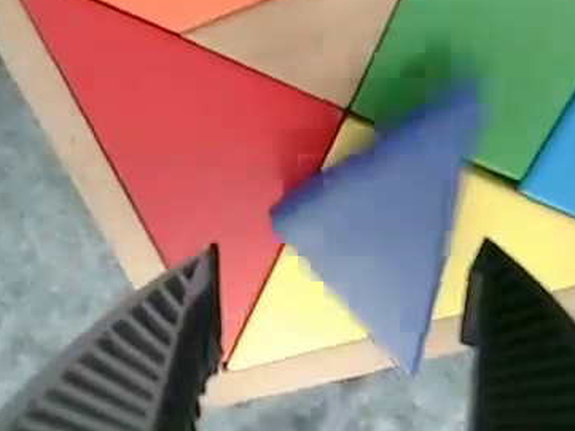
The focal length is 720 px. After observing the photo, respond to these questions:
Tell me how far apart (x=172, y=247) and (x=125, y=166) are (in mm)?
21

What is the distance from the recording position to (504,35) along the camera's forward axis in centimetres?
12.9

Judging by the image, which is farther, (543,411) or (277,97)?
(277,97)

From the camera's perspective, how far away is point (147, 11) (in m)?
0.14

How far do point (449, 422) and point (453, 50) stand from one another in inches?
3.86

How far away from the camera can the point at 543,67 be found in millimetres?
131

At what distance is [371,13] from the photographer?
0.13 metres

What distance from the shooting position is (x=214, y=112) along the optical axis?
0.475 ft

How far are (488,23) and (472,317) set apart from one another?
0.178 feet

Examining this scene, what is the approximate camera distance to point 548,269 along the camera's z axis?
0.15 meters

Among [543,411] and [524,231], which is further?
[524,231]

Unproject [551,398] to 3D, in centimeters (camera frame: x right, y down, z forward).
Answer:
(3.3, 2.3, 9.1)

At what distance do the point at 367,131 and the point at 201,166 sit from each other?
3.6cm

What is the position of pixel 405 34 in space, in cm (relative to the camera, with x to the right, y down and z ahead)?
(2.2, -3.4, 13.2)

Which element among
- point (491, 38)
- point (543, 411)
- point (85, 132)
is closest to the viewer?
point (543, 411)

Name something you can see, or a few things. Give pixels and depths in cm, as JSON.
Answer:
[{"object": "dark blue triangle", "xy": [381, 215], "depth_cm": 13.5}, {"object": "red triangle", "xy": [163, 124], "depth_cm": 14.8}, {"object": "green square", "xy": [489, 37], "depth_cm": 13.0}, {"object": "square wooden tray", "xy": [40, 69], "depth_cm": 14.5}]

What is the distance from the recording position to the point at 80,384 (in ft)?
0.31

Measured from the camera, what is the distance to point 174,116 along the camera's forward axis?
0.15 m
